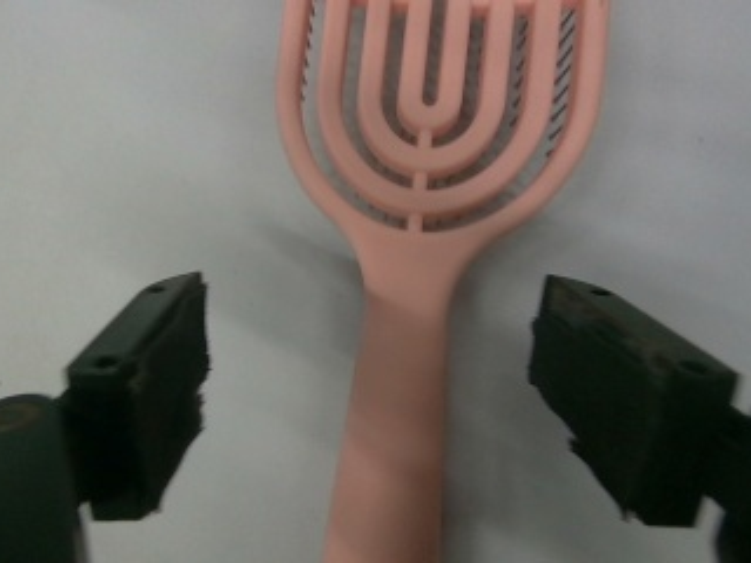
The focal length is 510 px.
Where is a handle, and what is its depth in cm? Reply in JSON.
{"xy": [386, 512], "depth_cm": 11.5}
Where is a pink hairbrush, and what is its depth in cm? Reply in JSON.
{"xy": [437, 111], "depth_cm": 12.3}
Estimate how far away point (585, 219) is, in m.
0.141
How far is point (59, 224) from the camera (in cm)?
16.2
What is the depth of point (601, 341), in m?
0.077
